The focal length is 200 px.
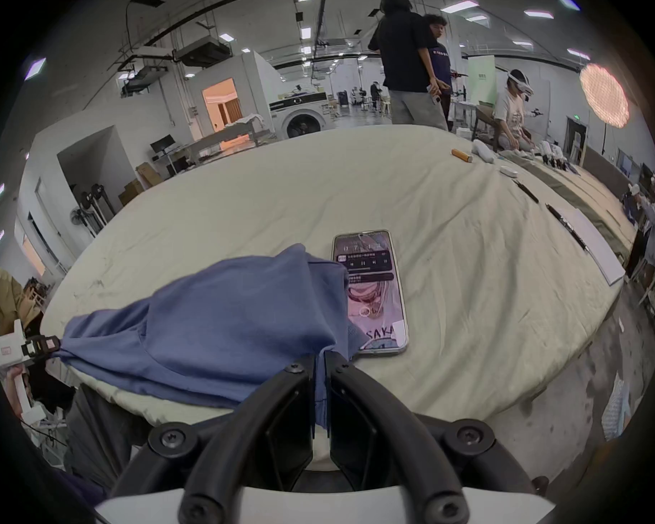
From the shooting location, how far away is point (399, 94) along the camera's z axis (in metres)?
1.079

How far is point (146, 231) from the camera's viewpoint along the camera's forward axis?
17.17 inches

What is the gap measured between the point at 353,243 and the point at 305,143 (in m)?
0.705

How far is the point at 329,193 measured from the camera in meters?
0.364

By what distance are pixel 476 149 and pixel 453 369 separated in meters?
0.707

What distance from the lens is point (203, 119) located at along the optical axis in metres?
4.827

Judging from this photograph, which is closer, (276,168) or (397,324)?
(397,324)

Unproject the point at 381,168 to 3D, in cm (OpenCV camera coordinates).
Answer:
(12.2, -21.4, 42.3)

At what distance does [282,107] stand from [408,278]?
7.105ft

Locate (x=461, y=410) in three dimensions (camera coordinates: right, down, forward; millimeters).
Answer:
(103, 112, 106)

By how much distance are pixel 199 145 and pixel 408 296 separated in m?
2.448

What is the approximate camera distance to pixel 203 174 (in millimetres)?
750

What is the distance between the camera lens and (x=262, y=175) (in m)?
0.519

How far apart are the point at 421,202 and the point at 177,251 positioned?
1.460 feet

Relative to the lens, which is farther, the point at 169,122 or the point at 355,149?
the point at 169,122

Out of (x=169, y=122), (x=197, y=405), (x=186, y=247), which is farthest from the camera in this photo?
(x=169, y=122)

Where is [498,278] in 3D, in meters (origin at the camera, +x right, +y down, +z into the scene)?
(0.193, 0.017, 0.178)

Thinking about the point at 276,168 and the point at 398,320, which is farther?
the point at 276,168

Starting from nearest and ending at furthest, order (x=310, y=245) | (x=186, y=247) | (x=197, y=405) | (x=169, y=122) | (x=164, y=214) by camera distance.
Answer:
(x=197, y=405) < (x=310, y=245) < (x=186, y=247) < (x=164, y=214) < (x=169, y=122)

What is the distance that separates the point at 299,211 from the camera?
33.4 centimetres

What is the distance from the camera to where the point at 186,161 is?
470.2cm

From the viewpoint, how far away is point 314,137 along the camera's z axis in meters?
0.820

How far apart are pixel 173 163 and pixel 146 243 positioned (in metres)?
6.232
